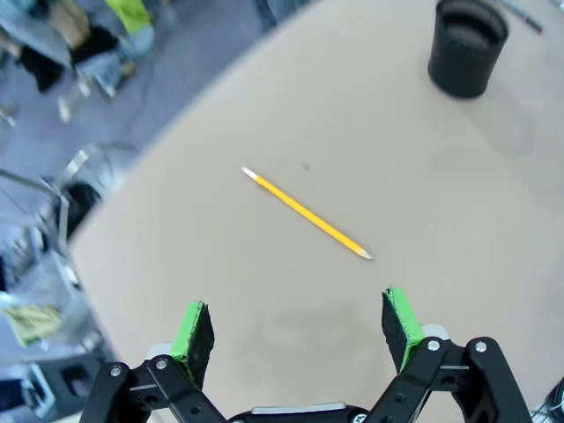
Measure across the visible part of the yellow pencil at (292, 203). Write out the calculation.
Real size ≈ 18.1 cm
Opposite edges: (241, 168), (371, 258)
Apparent size = √((371 − 241)² + (258 − 168)²) = 158 px
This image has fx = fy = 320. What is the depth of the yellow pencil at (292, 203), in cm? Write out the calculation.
Distance = focal length × real size ÷ apparent size = 320 × 18.1 ÷ 158 = 36.7 cm
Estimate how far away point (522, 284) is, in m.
0.268
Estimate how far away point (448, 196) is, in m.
0.309
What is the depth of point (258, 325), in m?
0.344
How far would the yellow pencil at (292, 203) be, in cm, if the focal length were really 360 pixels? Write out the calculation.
Distance = focal length × real size ÷ apparent size = 360 × 18.1 ÷ 158 = 41.2 cm
